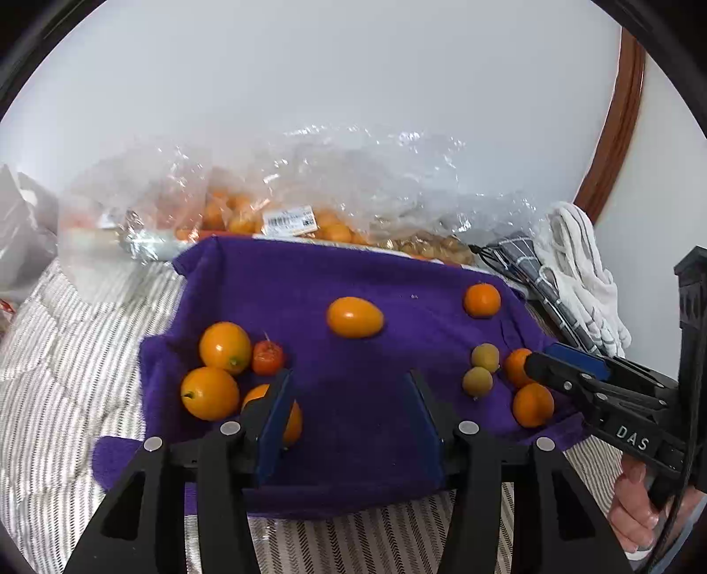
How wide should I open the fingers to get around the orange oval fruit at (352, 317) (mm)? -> 30
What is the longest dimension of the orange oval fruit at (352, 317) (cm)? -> 4.4
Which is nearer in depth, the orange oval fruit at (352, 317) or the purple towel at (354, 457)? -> purple towel
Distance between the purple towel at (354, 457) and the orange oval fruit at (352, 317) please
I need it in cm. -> 9.7
